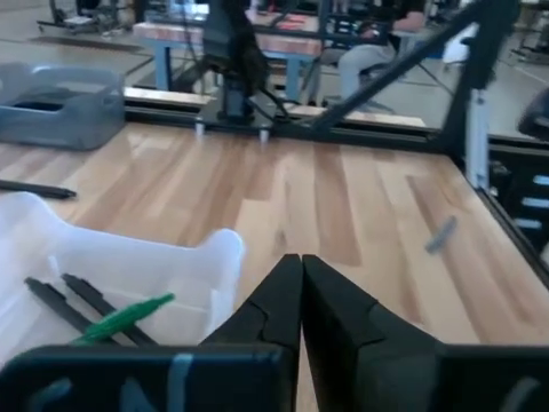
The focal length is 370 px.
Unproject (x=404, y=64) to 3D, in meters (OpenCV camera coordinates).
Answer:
(0.193, -0.210, 0.552)

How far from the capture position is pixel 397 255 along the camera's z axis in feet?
1.27

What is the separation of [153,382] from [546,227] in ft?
2.58

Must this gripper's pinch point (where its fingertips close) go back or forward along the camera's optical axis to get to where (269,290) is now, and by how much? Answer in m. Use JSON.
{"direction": "back", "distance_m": 0.029}

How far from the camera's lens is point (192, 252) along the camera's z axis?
0.28 meters

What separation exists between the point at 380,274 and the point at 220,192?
8.51 inches

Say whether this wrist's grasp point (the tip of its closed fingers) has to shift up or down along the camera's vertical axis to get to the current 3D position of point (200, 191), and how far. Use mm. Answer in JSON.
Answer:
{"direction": "up", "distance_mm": 38}

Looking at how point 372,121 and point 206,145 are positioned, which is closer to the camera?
point 206,145

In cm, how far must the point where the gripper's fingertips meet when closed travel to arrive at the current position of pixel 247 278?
23.9

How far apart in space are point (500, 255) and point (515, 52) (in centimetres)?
561.4

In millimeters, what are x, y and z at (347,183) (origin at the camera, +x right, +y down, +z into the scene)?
(99, -31, 510)

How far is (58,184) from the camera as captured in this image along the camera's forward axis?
449 mm

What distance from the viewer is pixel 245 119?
620 mm

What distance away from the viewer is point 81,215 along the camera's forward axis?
1.317 feet

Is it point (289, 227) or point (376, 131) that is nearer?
point (289, 227)

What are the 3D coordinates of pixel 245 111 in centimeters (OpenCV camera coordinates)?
(-4.9, -15.7, 61.8)

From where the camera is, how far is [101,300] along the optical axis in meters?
0.29

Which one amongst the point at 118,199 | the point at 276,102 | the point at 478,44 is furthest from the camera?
the point at 276,102

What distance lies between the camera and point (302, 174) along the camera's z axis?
523 millimetres

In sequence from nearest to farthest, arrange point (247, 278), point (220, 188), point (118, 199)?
1. point (247, 278)
2. point (118, 199)
3. point (220, 188)

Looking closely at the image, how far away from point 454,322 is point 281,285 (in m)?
0.29

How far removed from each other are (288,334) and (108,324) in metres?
0.23

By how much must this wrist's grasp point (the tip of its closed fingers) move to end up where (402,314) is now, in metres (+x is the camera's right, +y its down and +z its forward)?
(0.101, 0.073, 0.210)

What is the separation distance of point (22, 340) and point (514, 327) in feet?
1.29

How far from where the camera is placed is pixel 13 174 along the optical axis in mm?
460

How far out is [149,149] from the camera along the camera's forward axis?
55.3 cm
